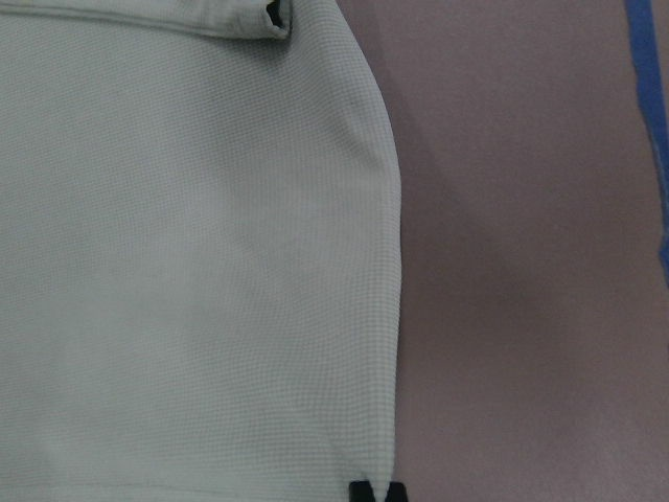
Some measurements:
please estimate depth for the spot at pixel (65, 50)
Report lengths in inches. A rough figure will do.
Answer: 10 inches.
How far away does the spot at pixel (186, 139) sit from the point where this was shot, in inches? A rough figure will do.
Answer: 10 inches.
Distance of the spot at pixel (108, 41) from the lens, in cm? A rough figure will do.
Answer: 26 centimeters.
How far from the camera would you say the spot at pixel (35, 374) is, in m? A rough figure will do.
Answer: 0.28 meters.
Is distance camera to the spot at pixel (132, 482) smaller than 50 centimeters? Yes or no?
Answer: Yes.
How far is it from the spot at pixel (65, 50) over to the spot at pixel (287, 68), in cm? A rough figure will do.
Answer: 13 centimeters.
